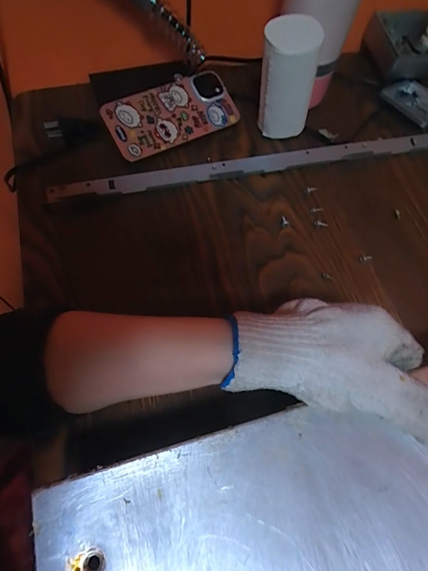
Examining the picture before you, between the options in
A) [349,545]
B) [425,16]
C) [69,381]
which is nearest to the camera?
[349,545]

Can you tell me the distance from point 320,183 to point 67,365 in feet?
0.998

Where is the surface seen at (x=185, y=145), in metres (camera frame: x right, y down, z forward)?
(-0.031, -0.151, 0.384)

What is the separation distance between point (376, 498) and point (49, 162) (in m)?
0.408

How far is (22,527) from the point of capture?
1.203 feet

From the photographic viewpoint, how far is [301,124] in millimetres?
393

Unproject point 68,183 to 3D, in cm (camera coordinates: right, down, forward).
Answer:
(-15.0, -10.5, 36.5)

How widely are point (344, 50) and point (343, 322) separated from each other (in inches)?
16.48

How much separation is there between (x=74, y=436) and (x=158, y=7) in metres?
0.383

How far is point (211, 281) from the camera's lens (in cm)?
34.0

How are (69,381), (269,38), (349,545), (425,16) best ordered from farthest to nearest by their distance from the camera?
(425,16) → (269,38) → (69,381) → (349,545)

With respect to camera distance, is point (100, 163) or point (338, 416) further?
point (100, 163)

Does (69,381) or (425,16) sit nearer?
(69,381)

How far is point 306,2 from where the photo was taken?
12.39 inches

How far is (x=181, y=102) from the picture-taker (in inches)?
15.15

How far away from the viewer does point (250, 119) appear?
40.7 centimetres

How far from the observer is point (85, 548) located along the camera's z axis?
18.5 cm

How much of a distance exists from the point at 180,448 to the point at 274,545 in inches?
2.75

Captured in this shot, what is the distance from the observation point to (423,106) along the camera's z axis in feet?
1.429

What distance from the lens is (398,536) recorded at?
19.2 cm

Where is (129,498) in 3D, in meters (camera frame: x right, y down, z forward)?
(-0.047, 0.118, 0.195)

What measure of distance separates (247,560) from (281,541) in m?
0.020

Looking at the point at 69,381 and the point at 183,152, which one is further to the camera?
the point at 183,152
